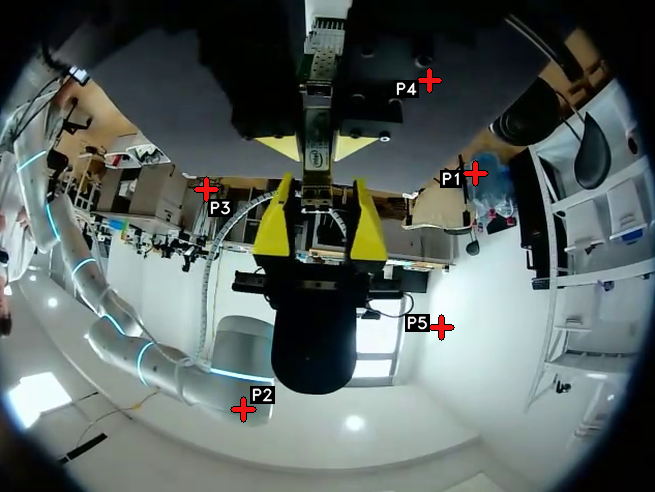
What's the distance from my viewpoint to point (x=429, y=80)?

0.2 metres

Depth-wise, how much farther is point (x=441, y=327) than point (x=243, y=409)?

2.3 metres

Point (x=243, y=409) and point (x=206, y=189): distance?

2.6 metres

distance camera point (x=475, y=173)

1.3 metres

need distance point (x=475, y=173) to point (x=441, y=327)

2.1 metres

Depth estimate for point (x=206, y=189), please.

2.2 metres

